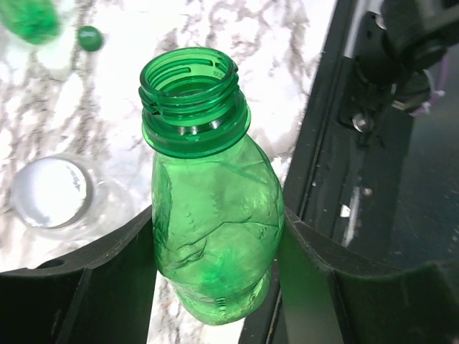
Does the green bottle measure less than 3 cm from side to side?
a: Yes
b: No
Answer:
b
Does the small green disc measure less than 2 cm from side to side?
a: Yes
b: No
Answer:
b
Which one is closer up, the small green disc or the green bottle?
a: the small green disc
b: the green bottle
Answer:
b
